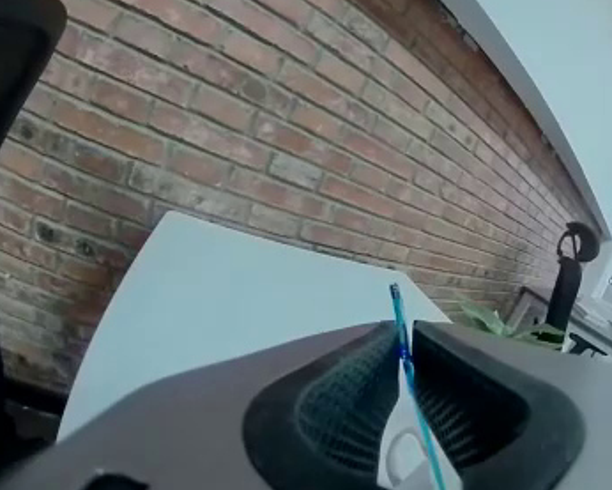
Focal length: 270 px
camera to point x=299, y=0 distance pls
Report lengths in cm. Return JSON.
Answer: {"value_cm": 39.5}
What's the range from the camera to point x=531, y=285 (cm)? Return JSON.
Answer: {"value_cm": 120.1}
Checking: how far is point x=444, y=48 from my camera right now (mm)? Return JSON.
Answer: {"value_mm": 491}
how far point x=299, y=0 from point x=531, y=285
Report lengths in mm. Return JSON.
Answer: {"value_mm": 1721}
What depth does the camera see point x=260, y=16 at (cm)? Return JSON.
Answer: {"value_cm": 40.0}
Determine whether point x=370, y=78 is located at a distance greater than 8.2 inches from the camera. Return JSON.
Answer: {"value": true}
